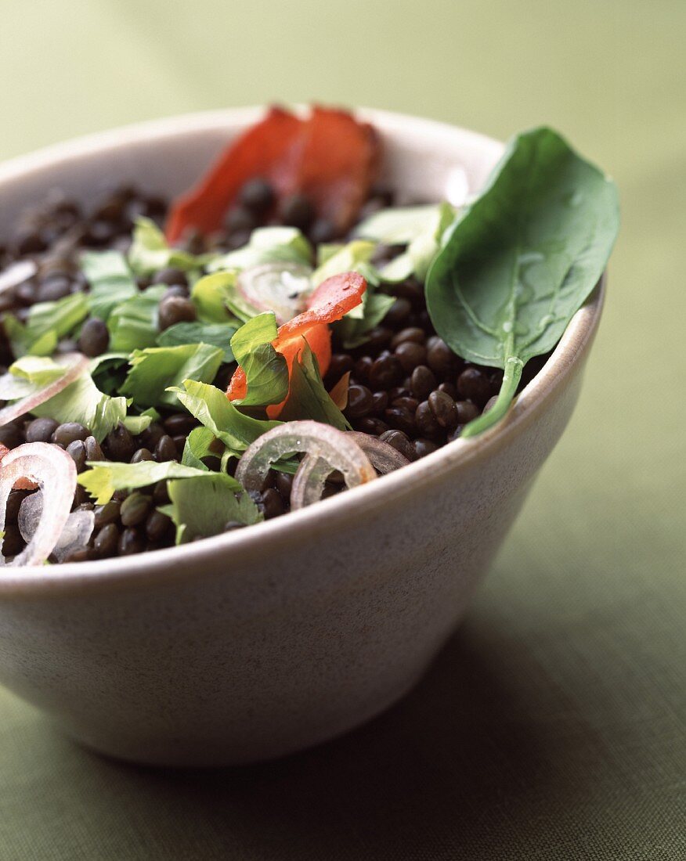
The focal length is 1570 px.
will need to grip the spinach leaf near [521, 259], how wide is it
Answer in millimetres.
Approx. 28 mm
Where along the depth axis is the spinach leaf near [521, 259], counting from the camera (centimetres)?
Approx. 29.4 cm
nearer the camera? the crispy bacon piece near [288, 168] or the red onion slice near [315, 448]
The red onion slice
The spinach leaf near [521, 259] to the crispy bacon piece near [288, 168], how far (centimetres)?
Approx. 9.0 cm
